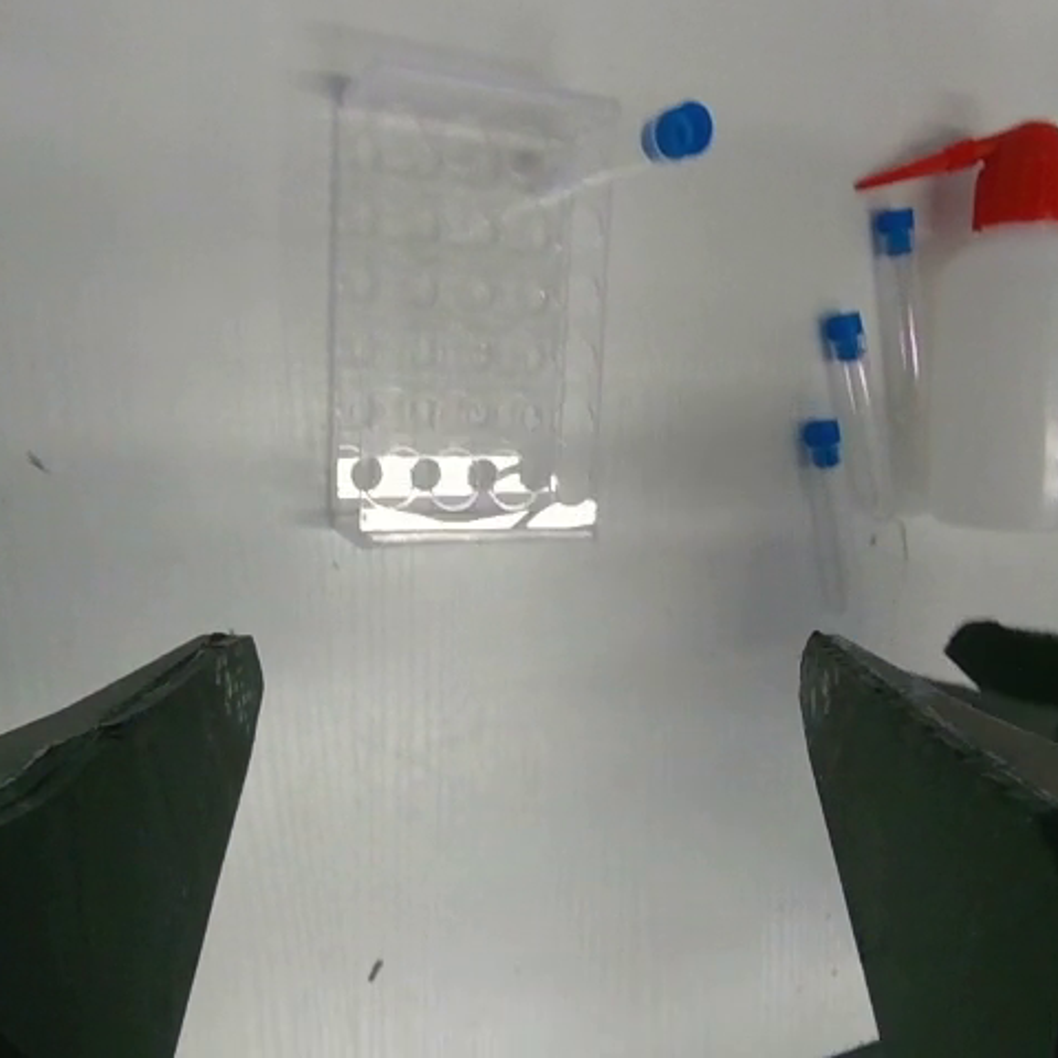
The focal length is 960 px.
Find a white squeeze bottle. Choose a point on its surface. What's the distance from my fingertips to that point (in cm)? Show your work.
Where the fingertips would meet: at (526, 656), depth: about 14.9 cm
White squeeze bottle: at (1019, 314), depth: about 34.6 cm
Forward = object depth - fingertip depth = 34.6 - 14.9 = 19.7 cm
Right of the fingertips: about 17.7 cm
Down from the fingertips: about -10.0 cm
Straight-line distance = sqrt(forward^2 + right^2 + down^2) = sqrt(19.7^2 + 17.7^2 + (-10.0)^2) = 28.3 cm
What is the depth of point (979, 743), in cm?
9.7
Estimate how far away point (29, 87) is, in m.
0.248
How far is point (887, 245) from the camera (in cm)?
36.6
